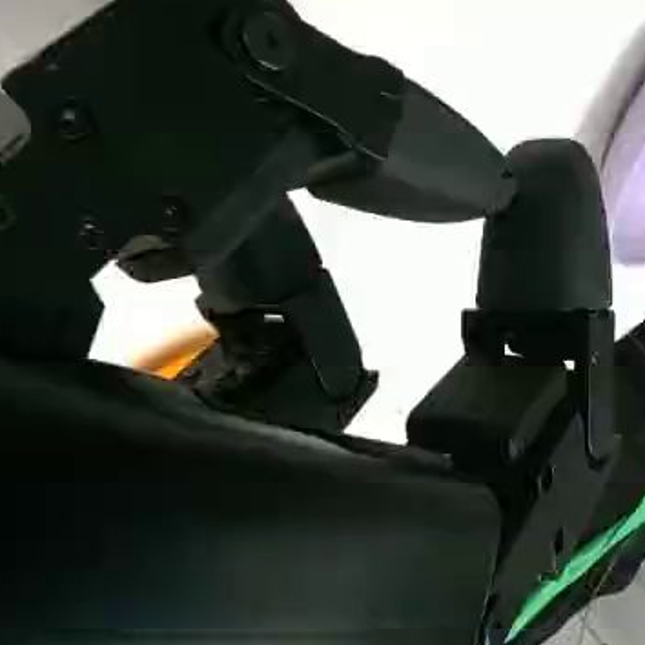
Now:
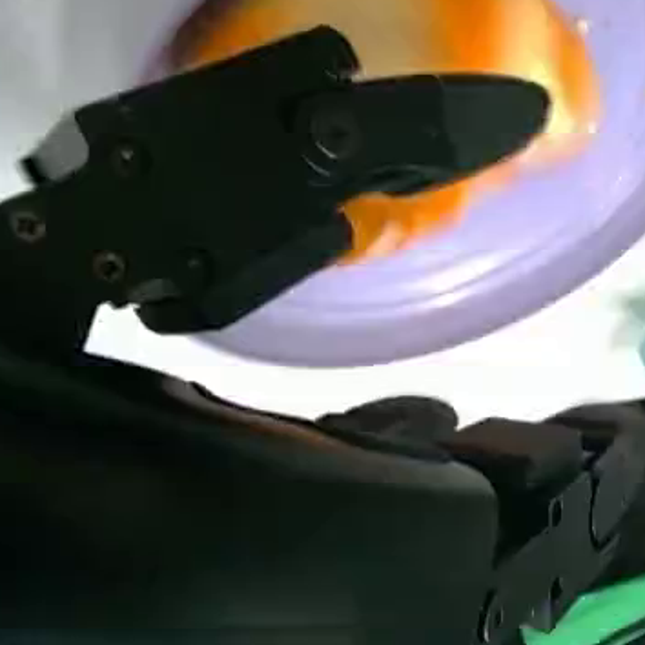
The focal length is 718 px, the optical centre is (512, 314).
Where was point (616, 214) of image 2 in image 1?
out of view
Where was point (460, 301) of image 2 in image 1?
out of view
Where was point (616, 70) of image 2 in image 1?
out of view
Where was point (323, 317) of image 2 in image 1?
out of view
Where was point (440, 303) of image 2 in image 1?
out of view
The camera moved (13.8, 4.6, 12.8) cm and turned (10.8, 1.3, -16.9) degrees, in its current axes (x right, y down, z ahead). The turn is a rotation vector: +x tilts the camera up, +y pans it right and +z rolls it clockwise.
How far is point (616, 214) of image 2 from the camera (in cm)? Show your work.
In image 1: out of view, so can't triangulate
Depth ≈ 28.6 cm
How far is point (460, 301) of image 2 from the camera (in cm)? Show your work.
In image 1: out of view, so can't triangulate
Depth ≈ 29.7 cm
